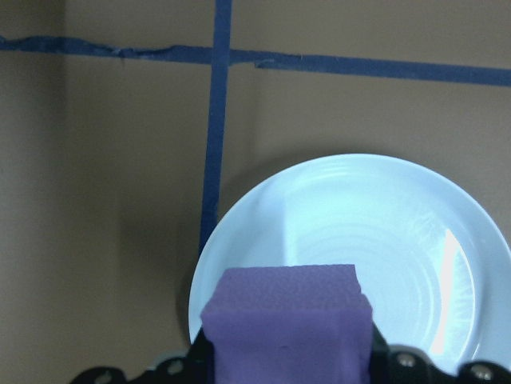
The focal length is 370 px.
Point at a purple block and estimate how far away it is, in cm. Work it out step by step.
Pixel: (281, 324)
Endpoints: (203, 324), (371, 324)
Span in the image = 371 − 203 = 168 px
True span ≈ 5.6 cm
Distance from the camera = focal length × true span ÷ span in the image = 370 × 5.6 ÷ 168 = 12.3 cm
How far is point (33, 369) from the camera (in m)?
0.241
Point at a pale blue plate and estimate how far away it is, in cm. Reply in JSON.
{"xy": [429, 255], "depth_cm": 22.6}
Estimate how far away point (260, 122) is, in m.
0.227
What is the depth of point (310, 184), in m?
0.221
